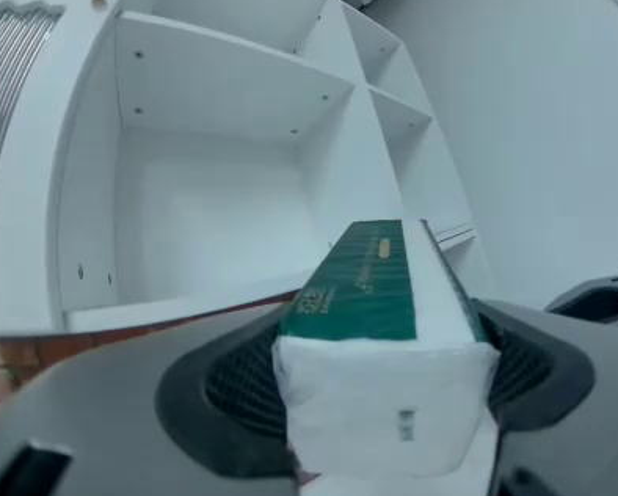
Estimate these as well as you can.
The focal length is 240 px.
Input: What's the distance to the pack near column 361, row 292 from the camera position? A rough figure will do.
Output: 89 millimetres
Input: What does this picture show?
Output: A gripper with dark pads holds a green and white plastic-wrapped pack in front of an empty white shelving unit.
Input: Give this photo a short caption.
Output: Gripped pack before empty white shelves
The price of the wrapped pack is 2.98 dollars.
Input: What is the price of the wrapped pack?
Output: The wrapped pack costs 2.98 dollars.
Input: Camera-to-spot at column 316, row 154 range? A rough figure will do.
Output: 503 millimetres
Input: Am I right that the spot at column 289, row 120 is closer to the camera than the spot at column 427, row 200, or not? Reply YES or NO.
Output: YES
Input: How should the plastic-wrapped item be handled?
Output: Grip it gently on both sides so the soft wrapping isn't crushed or torn.
